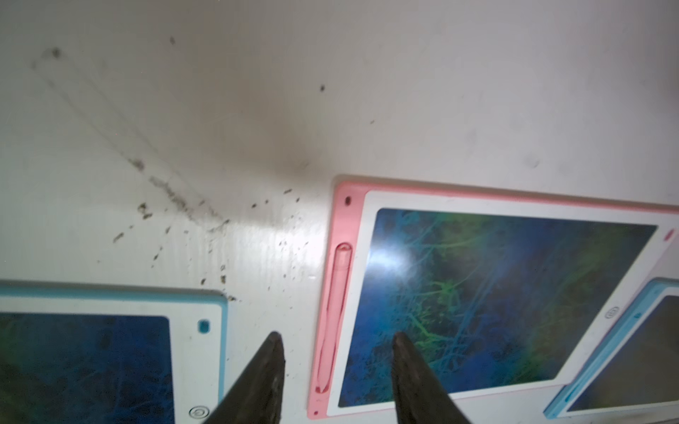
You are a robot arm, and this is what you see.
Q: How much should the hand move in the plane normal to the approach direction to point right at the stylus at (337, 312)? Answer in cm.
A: Left by 0.1cm; down by 3.9cm.
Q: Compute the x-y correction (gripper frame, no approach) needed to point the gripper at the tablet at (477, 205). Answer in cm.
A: Right by 8.4cm; up by 2.6cm.
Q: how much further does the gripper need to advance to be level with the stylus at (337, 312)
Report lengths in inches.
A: 2.0in.
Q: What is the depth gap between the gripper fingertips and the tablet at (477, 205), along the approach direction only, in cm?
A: 6.7cm.
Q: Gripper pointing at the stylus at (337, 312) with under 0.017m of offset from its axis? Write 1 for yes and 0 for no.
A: 0
